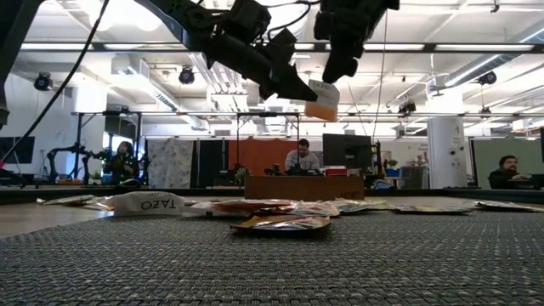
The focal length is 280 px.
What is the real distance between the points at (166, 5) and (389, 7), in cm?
42.9
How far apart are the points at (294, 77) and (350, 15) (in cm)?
13.7
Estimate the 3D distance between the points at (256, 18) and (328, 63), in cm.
15.9
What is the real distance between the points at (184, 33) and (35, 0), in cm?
22.3
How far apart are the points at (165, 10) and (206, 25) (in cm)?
7.2
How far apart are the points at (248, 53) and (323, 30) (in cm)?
17.5
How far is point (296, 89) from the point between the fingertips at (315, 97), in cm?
4.4
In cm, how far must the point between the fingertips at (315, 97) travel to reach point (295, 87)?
4.6
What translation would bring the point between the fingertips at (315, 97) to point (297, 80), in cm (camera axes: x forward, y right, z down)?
-1.9, -3.6, -2.8
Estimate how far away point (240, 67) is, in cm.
50.5
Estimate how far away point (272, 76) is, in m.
0.440
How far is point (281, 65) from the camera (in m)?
0.434
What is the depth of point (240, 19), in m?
0.506
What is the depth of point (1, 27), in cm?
39.4
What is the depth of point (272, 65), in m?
0.433
